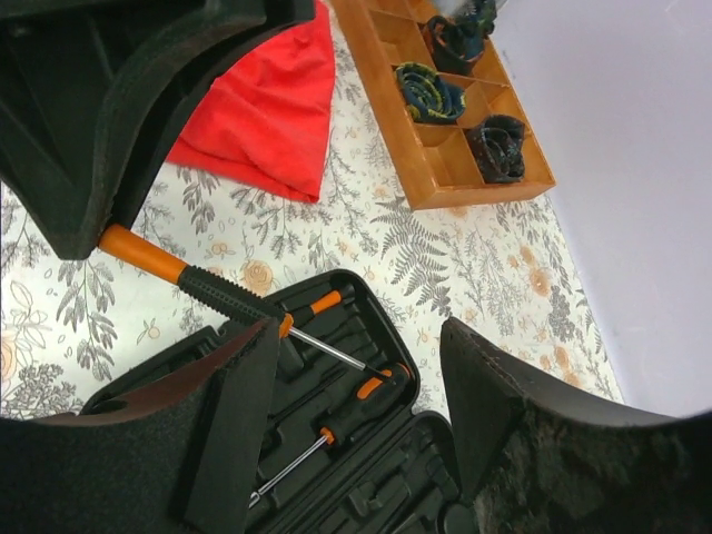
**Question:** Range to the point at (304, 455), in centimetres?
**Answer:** about 32.6 centimetres

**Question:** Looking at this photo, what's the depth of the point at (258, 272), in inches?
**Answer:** about 15.3 inches

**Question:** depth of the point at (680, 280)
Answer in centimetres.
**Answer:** about 57.7 centimetres

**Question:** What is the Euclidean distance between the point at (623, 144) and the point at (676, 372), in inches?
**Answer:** about 12.9 inches

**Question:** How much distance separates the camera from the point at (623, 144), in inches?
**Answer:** about 24.6 inches

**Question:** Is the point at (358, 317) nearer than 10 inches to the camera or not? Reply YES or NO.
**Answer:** NO

